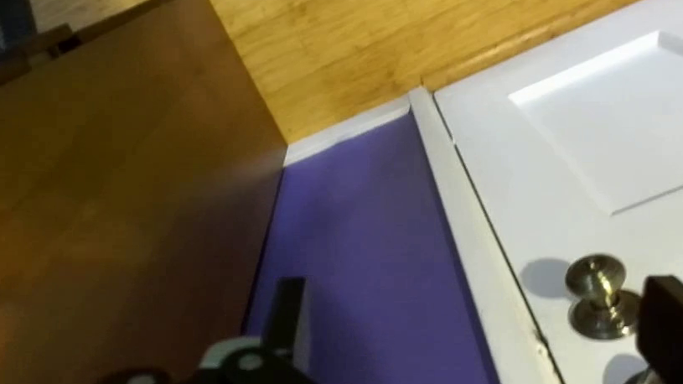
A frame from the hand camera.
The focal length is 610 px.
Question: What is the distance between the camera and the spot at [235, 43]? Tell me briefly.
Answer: Somewhere near 142.6 centimeters.

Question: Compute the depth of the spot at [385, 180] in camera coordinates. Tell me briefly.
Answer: About 110.0 centimeters from the camera.

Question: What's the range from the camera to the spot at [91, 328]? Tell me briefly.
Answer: Looks like 54.7 centimeters.

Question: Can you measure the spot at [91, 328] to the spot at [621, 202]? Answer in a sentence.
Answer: It's about 60.9 centimeters.

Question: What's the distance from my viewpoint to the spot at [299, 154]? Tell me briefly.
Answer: 146.5 centimeters from the camera.

